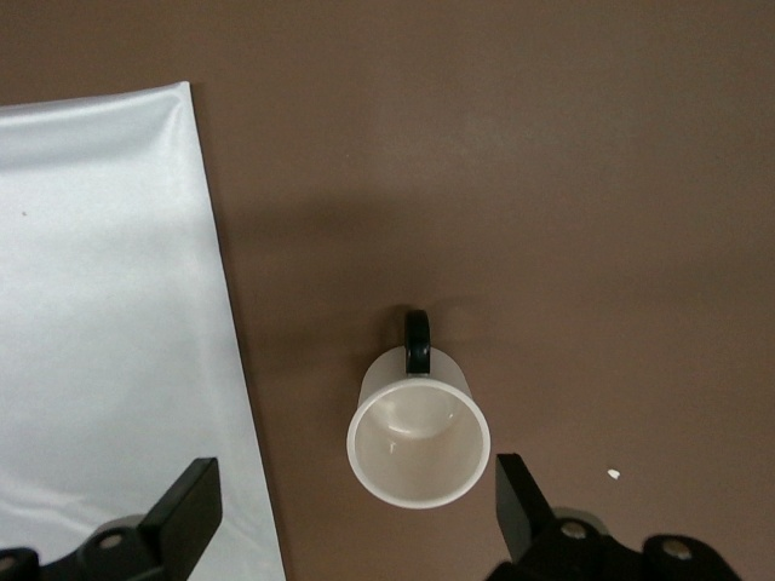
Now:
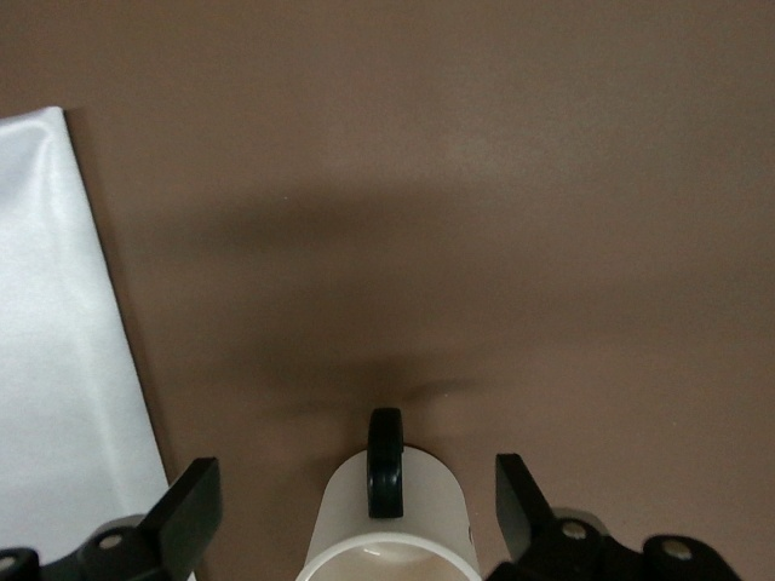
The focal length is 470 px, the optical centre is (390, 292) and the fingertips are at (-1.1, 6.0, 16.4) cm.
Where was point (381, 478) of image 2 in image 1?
[416, 350]
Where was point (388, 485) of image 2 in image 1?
[420, 354]
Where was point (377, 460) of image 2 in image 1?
[412, 338]
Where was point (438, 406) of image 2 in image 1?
[453, 316]
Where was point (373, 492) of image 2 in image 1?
[410, 357]
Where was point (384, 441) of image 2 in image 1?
[417, 326]
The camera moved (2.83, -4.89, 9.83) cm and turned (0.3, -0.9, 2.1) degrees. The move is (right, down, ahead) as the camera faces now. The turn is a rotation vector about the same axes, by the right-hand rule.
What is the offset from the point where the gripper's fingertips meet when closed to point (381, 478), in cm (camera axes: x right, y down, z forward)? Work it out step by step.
Match in image 1: (416, 350)
Lens distortion: small
Without the rotation = (416, 350) rotated by (-0.3, 0.9, -2.1) degrees = (426, 351)
Parallax in y = 351 - 478 = -127 px
Pixels from centre = 351 - 292 = 59 px
Depth = (focal length × move down - pixels from centre × move ahead) / parallax = (470 × (-4.89) - 59 × 9.83) / (-127) = (-2298.3 - 579.97) / (-127) = -2878.27 / (-127) = 22.7 cm
Right of the camera = (x - centre x) × depth / focal length = (381 - 390) × 22.7 / 470 = -0.4 cm
Down from the camera = (y - centre y) × depth / focal length = (478 - 292) × 22.7 / 470 = 9.0 cm
Offset = (right, down, depth) - fingertips = (-0.4, 9.0, 22.7) - (-1.1, 6.0, 16.4) = (0.7, 3.0, 6.3) cm
Between the fingers? no
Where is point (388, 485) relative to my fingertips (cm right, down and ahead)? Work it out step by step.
Match in image 1: (420, 354)
Lens distortion: small
Without the rotation = (420, 354) rotated by (-0.3, 0.9, -2.1) degrees = (430, 355)
Parallax in y = 355 - 485 = -130 px
Pixels from centre = 355 - 292 = 63 px
Depth = (focal length × move down - pixels from centre × move ahead) / parallax = (470 × (-4.89) - 63 × 9.83) / (-130) = (-2298.3 - 619.29) / (-130) = -2917.59 / (-130) = 22.4 cm
Right of the camera = (x - centre x) × depth / focal length = (388 - 390) × 22.4 / 470 = -0.1 cm
Down from the camera = (y - centre y) × depth / focal length = (485 - 292) × 22.4 / 470 = 9.2 cm
Offset = (right, down, depth) - fingertips = (-0.1, 9.2, 22.4) - (-1.1, 6.0, 16.4) = (1.0, 3.2, 6.0) cm
Between the fingers? no
